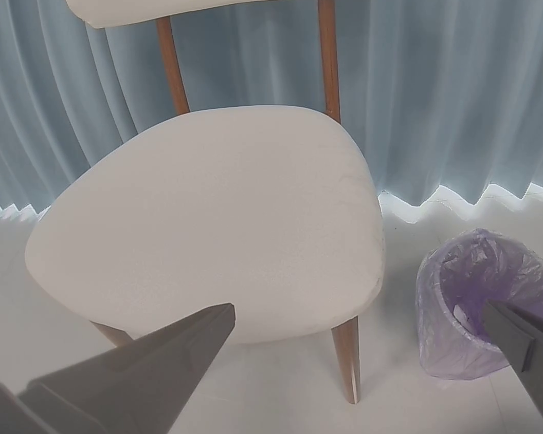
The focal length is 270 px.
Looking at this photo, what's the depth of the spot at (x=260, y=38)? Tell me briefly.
Close to 50.2 centimeters.
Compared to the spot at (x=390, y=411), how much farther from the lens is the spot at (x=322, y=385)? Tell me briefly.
Roughly 8.9 centimeters.
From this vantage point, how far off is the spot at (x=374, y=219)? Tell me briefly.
Depth: 28.9 centimeters.
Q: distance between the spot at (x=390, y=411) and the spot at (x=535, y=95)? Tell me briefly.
93.7 centimeters or so.
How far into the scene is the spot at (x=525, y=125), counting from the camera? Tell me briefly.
54.9 centimeters from the camera.
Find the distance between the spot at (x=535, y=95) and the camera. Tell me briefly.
Maybe 47.1 centimeters.
